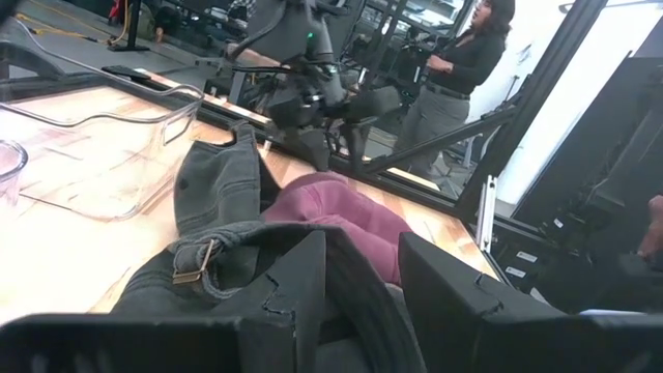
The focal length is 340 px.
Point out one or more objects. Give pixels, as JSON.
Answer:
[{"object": "person", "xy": [467, 62]}]

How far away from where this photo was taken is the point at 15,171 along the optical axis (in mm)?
166

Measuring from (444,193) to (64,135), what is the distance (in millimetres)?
669

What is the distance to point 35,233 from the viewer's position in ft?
0.88

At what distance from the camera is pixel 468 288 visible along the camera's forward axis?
0.223ft

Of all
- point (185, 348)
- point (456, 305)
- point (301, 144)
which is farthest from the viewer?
point (301, 144)

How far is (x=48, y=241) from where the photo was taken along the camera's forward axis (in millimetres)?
264

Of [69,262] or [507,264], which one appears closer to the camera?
[69,262]

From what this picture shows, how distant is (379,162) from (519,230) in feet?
1.10

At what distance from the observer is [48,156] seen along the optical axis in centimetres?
35.6

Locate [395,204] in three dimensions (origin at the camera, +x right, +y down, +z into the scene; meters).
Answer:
(0.115, 0.028, 0.626)

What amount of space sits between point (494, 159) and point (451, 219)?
14.2 centimetres

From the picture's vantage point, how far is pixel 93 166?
37.3 centimetres

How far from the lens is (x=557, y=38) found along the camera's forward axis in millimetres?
558

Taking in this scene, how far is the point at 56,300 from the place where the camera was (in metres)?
0.23

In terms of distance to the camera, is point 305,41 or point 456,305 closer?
point 456,305

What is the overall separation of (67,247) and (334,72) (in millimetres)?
310

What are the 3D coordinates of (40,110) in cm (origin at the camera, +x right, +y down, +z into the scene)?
(-38.2, -10.4, 43.2)
